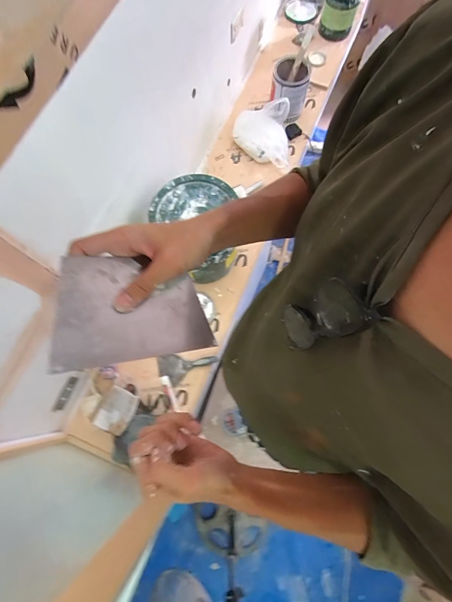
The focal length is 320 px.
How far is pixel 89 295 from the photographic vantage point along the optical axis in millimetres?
281

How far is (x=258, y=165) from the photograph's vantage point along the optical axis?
4.993 ft

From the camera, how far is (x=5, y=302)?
27.82 inches

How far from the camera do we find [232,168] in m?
1.547

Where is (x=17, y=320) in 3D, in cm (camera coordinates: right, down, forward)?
(-48.2, 4.4, 75.1)

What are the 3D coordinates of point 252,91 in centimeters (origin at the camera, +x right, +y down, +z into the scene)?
(14.0, -110.1, 170.5)

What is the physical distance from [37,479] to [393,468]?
113.8cm

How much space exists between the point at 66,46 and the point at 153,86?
1.129 m

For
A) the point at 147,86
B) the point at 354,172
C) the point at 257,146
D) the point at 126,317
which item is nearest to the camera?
the point at 354,172

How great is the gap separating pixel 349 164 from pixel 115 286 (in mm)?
228

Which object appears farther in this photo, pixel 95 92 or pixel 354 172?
pixel 95 92

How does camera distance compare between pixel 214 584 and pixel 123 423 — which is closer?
pixel 123 423

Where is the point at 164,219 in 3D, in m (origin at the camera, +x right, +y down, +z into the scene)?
(-0.205, -0.273, 1.083)

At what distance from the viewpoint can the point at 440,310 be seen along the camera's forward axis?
0.620 ft

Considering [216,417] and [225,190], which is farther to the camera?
[216,417]

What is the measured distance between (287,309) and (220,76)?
1591 mm

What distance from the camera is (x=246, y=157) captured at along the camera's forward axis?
1.540m

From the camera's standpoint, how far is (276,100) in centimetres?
143.2

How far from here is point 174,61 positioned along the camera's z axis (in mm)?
1225

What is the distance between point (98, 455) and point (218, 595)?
3.978ft

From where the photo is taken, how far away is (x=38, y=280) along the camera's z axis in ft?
2.550

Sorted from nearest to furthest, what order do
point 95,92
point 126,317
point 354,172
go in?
point 354,172, point 126,317, point 95,92

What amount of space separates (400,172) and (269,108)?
1.483 meters
